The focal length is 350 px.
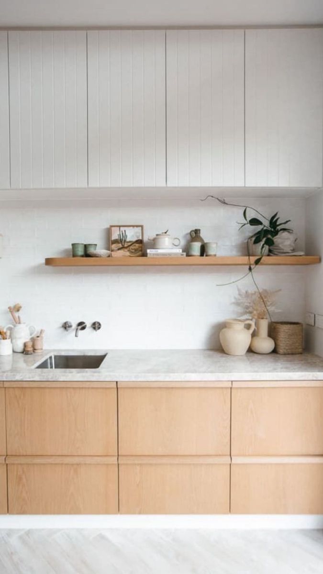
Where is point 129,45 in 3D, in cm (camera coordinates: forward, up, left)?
(203, 139, 18)

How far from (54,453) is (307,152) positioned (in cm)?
224

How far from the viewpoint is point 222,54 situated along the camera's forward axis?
2.03 meters

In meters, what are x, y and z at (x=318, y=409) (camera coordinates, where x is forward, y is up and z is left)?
(1.92, -0.67, -0.86)

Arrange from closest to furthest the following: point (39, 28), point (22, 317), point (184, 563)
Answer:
point (184, 563) → point (39, 28) → point (22, 317)

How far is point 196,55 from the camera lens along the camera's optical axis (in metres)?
2.03

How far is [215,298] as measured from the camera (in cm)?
251

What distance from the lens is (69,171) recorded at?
2080mm

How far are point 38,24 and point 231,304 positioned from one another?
210 cm

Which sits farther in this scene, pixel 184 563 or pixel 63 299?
pixel 63 299

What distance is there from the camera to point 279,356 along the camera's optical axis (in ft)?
7.42

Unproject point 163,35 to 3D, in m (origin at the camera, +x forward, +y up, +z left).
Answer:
(2.03, 1.45, -0.01)

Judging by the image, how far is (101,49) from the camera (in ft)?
6.67

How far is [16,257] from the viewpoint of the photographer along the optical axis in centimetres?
253

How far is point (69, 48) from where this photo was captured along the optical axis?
2.04m

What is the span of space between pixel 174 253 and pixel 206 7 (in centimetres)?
136

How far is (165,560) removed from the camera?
1.76 m

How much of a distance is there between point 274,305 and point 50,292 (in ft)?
5.25

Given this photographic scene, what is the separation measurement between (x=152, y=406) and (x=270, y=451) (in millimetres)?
691

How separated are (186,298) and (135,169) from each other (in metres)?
0.95

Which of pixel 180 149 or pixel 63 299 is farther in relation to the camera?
pixel 63 299

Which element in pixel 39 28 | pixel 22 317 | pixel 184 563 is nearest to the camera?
pixel 184 563
